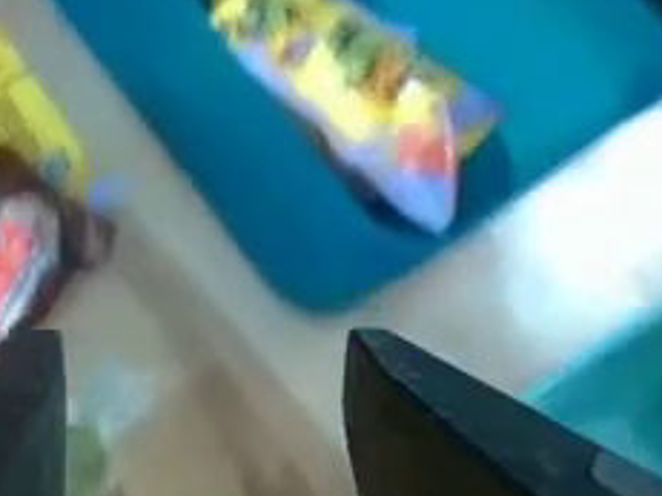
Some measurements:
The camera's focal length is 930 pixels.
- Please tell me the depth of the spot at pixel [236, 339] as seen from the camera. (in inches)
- 10.5 in
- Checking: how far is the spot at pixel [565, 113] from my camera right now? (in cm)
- 31.1 cm
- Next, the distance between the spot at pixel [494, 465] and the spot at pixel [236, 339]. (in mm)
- 191 mm
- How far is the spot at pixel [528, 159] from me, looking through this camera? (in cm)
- 31.1 cm
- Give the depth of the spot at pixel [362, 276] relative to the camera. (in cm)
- 24.2 cm
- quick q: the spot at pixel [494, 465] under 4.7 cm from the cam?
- no
